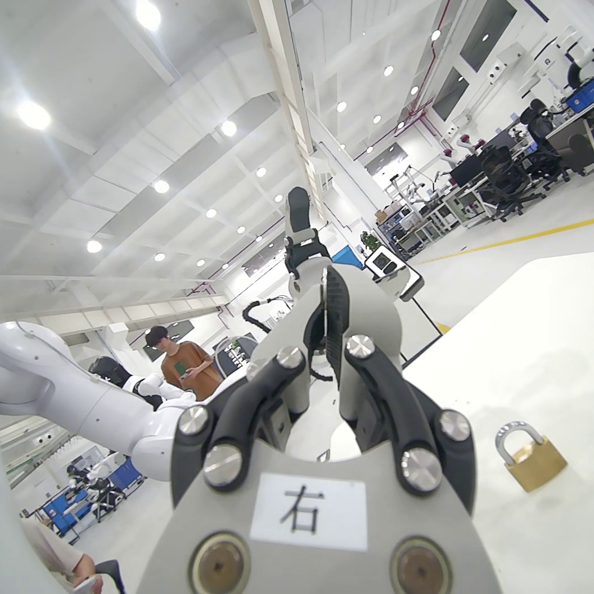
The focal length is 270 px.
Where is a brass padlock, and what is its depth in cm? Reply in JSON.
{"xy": [537, 463], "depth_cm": 22.1}
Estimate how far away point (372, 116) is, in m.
6.01
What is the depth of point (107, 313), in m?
5.43
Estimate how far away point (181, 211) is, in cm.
526.3
